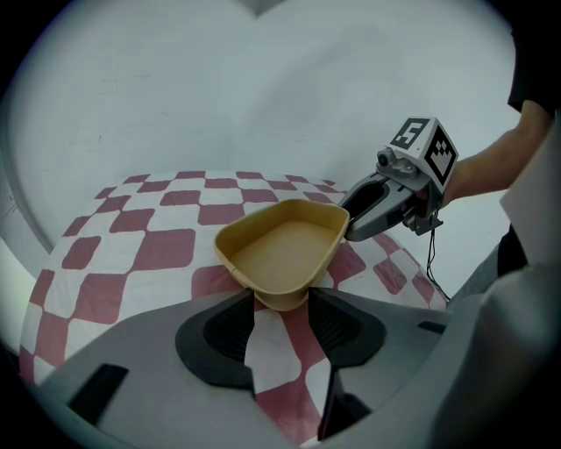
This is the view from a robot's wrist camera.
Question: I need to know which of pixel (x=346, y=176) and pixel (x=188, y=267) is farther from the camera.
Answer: pixel (x=346, y=176)

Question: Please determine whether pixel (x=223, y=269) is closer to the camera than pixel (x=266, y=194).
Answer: yes

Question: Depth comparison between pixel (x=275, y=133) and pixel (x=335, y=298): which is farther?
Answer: pixel (x=275, y=133)

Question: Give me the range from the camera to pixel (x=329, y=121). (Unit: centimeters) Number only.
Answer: 45.9

